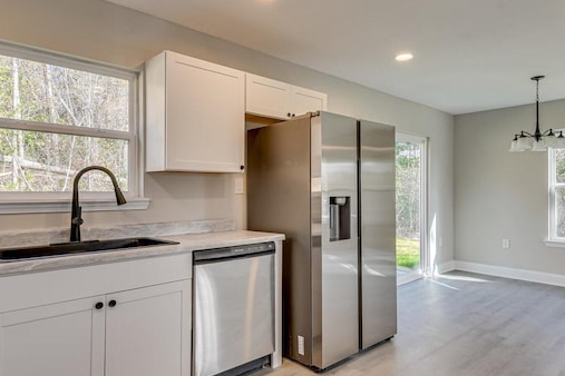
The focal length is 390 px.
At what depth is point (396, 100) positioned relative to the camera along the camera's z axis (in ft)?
16.4

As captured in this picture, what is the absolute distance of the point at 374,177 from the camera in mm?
3180

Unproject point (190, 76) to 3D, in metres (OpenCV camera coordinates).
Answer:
(-0.61, -0.75, 2.62)

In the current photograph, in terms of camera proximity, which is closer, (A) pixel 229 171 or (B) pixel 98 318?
(B) pixel 98 318

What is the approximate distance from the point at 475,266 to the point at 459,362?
3.43m

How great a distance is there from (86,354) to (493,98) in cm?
518

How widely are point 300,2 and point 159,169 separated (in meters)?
1.43

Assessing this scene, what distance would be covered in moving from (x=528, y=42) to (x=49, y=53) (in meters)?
3.51

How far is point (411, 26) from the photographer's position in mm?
2817

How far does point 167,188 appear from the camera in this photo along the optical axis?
9.37 ft

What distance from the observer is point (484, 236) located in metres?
5.77

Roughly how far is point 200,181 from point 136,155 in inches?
19.8

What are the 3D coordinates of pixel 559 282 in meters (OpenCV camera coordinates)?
(3.67, 1.25, 5.00)

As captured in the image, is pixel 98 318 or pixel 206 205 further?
pixel 206 205

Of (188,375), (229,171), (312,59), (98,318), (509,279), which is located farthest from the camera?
(509,279)

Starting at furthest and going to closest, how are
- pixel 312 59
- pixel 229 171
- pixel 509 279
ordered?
1. pixel 509 279
2. pixel 312 59
3. pixel 229 171

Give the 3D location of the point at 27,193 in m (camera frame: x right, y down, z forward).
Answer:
(-1.46, 0.02, 2.34)

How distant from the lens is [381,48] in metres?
3.29

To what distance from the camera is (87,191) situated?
256cm

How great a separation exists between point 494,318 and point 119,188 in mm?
3593

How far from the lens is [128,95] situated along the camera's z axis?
2737mm

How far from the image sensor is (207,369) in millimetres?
2468

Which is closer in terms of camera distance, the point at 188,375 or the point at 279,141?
the point at 188,375
